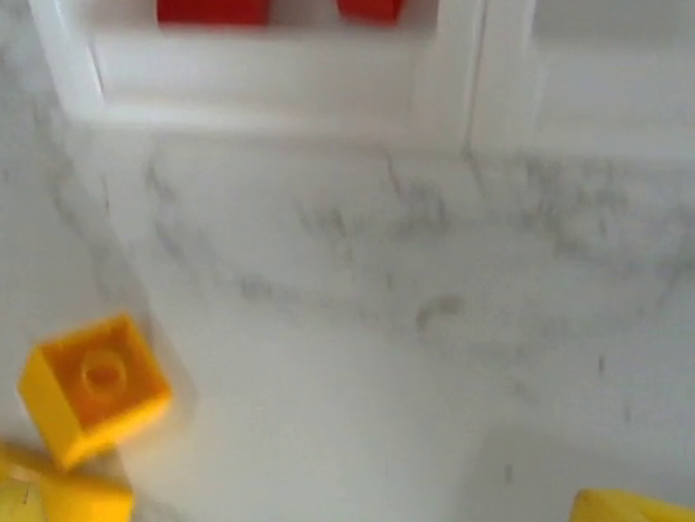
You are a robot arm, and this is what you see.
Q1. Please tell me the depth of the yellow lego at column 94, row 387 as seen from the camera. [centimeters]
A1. Roughly 18.4 cm from the viewpoint.

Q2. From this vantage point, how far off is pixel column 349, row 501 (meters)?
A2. 0.191 m or so.

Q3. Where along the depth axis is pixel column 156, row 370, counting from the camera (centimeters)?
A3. Somewhere near 19.4 cm.

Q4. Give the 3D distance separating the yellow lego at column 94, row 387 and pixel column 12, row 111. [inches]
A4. It comes to 4.5 in.

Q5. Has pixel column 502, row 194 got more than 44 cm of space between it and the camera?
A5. no

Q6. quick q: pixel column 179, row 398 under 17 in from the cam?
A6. yes

